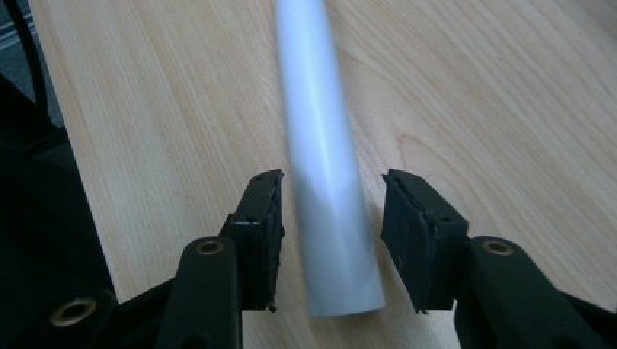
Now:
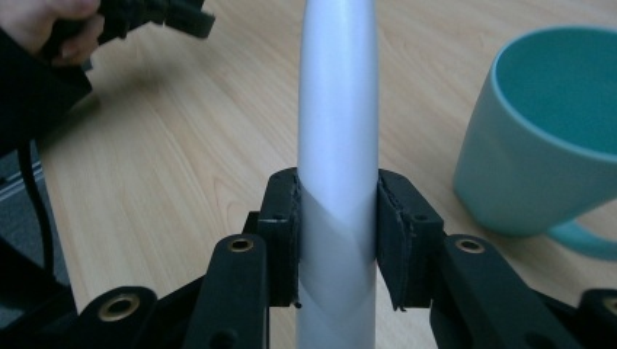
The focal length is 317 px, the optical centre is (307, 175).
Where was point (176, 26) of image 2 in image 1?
out of view
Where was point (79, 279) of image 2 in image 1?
[62, 71]
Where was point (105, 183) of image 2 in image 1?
out of view
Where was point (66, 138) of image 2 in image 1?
out of view
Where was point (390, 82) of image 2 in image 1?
out of view
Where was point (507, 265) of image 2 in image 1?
on the gripper
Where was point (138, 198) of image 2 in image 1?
out of view
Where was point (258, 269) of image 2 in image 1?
on the gripper
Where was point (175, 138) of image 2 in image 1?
out of view
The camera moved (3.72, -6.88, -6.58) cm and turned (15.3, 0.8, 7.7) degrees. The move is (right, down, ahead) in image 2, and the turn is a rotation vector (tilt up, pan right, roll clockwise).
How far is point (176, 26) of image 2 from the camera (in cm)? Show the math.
Match in image 1: out of view, so can't triangulate
Depth by eye ≈ 27.7 cm
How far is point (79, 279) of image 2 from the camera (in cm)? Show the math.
Match in image 1: (62, 71)
Lens distortion: small
With the camera's turn undone = (62, 71) rotated by (-15.3, -0.8, -7.7) degrees = (58, 191)
Shift in y = 191 - 279 = -88 px
Pixels from centre = 191 - 175 = 16 px
Depth = (focal length * move down - pixels from centre * move ahead) / shift = (317 * (-6.88) - 16 * (-6.58)) / (-88) = (-2180.96 - (-105.28)) / (-88) = -2075.68 / (-88) = 23.6 cm
